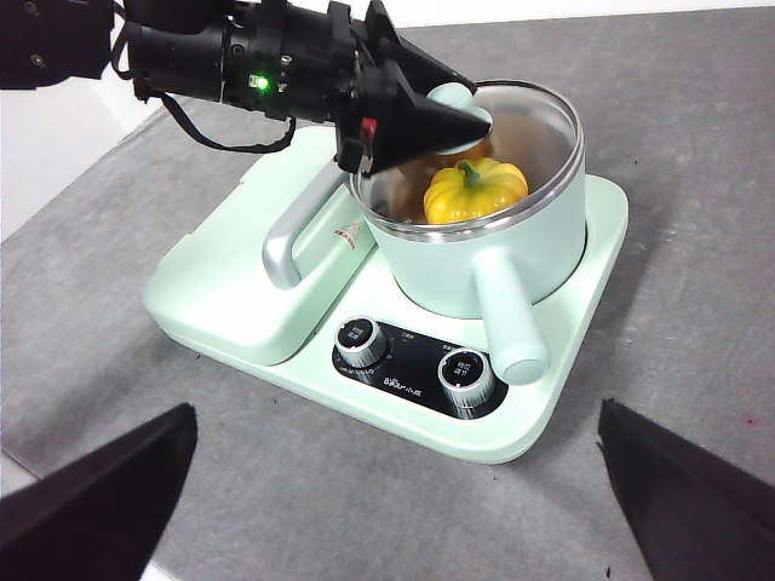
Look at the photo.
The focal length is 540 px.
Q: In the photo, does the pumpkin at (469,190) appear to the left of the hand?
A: No.
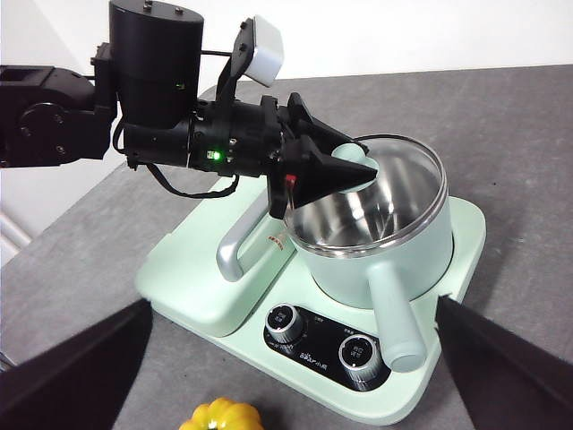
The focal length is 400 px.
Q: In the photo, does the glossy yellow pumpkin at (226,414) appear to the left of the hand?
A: Yes.
